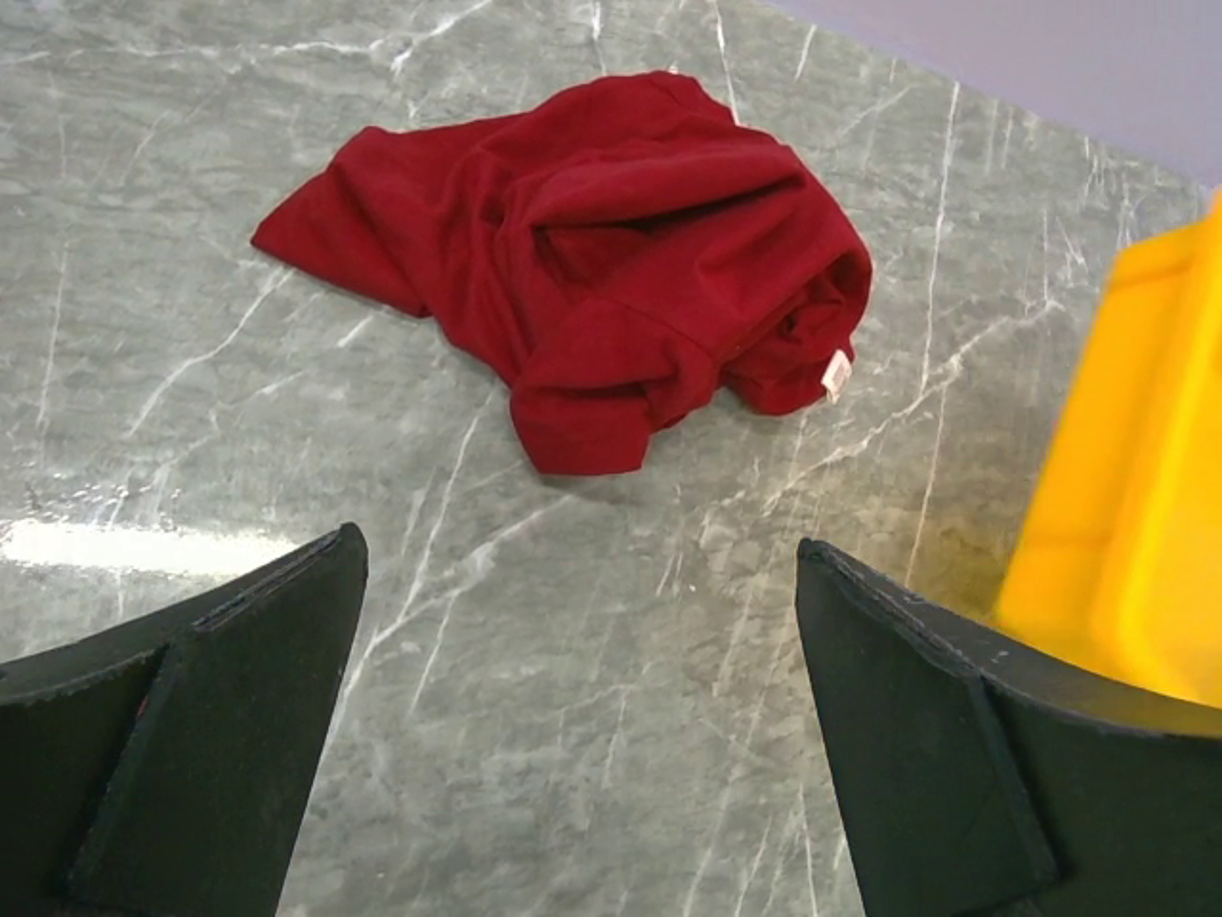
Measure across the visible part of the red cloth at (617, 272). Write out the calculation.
Physical span ~ 26.1 cm
Edge pixels: (436, 129), (791, 410)
Span in pixels = sqrt((791 - 436)**2 + (410 - 129)**2) = 453 px
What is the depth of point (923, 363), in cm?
53.8
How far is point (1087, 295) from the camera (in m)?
0.635
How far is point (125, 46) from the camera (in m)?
0.377
